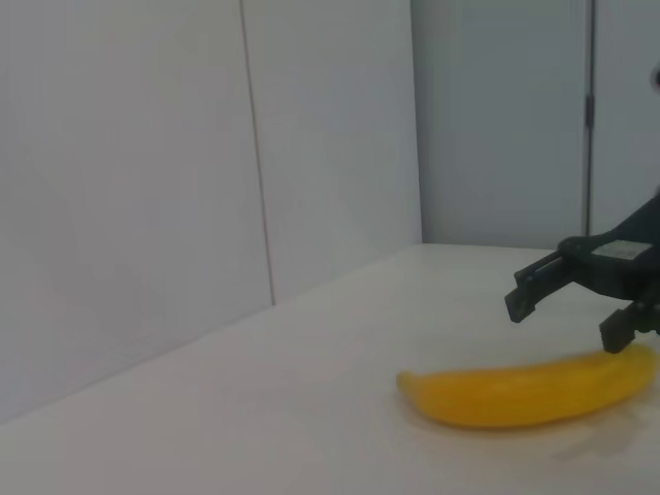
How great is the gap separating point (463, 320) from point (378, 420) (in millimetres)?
221

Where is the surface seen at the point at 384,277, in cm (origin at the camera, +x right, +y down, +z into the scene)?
(7.9, 3.6, 81.3)

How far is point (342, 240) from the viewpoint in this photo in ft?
2.73

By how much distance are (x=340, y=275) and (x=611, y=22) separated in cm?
47.3

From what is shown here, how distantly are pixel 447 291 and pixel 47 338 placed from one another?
42.7 centimetres

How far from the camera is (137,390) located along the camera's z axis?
0.52 metres

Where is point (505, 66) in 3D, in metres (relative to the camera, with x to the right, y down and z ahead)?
(0.258, -0.260, 0.895)

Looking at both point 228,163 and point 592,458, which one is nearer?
point 592,458

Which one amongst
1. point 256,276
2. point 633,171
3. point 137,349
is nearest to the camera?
point 137,349

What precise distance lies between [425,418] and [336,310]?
267mm

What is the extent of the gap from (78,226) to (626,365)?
16.83 inches

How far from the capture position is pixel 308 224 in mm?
769

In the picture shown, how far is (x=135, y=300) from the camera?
0.57 meters

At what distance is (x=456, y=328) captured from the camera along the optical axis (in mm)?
603

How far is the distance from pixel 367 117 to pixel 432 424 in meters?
0.53

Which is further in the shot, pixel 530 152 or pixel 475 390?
pixel 530 152

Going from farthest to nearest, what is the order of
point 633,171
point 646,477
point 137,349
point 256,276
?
point 633,171 → point 256,276 → point 137,349 → point 646,477

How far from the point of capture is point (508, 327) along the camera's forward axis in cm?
59.4

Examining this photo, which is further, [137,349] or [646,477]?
[137,349]

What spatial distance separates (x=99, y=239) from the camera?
536 millimetres

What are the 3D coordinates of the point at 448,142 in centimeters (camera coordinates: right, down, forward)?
(19.2, -16.6, 96.9)

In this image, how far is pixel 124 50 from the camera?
54.1 cm

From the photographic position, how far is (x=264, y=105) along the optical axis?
688mm
